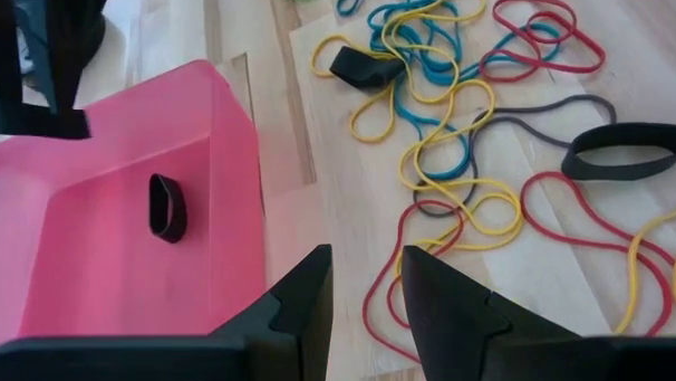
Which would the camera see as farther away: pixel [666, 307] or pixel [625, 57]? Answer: Pixel [625, 57]
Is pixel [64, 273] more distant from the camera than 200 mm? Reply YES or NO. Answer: YES
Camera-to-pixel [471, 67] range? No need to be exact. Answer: 248 mm
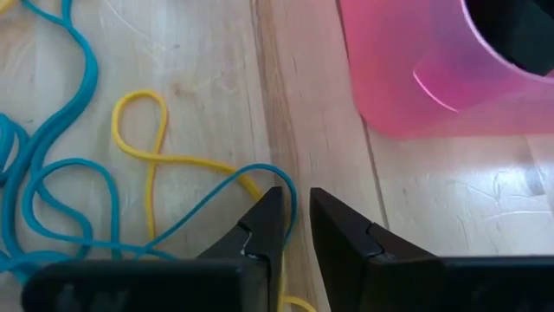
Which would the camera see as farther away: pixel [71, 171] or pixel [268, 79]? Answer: Pixel [268, 79]
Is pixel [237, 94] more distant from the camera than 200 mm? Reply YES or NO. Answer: NO
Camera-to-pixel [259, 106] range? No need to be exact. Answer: 120 mm
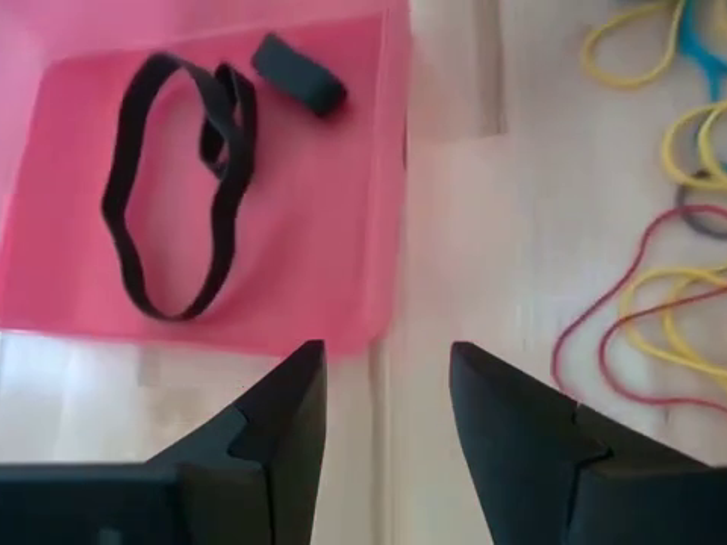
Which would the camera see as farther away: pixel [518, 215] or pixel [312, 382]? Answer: Pixel [518, 215]
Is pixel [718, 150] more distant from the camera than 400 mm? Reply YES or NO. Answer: NO
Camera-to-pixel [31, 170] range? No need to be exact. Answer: 282 mm
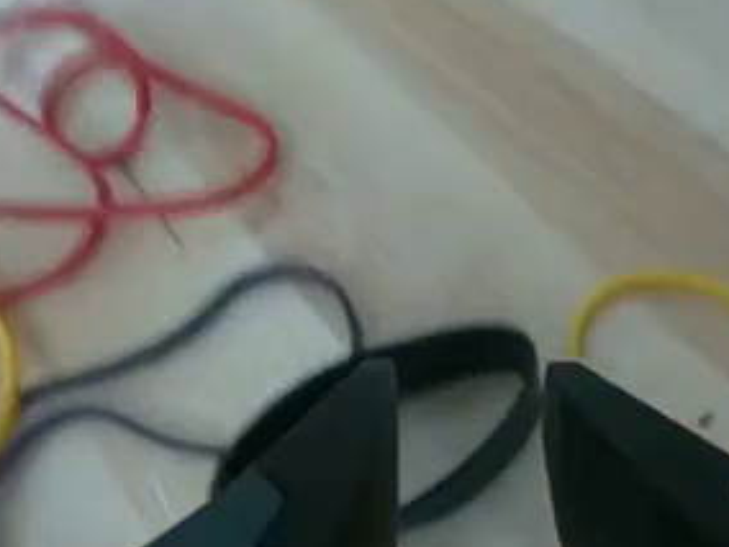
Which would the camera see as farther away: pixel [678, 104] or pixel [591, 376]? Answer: Pixel [678, 104]
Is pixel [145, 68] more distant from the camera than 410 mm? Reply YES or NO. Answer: NO
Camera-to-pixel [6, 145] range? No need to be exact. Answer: 186 mm
